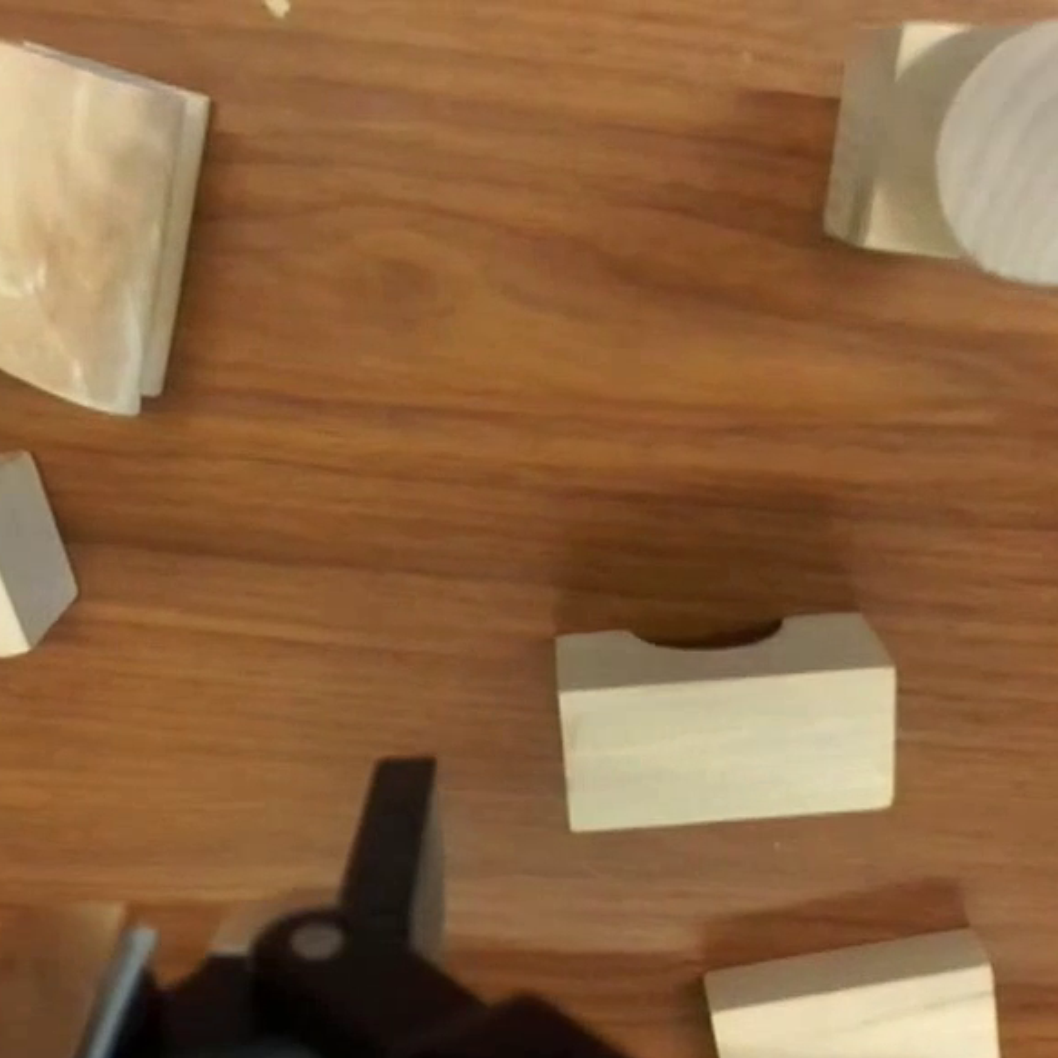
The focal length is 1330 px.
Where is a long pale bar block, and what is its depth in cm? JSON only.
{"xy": [855, 1018], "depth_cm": 28.8}
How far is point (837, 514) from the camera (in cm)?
26.2
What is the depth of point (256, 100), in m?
0.233
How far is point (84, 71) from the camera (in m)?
0.211
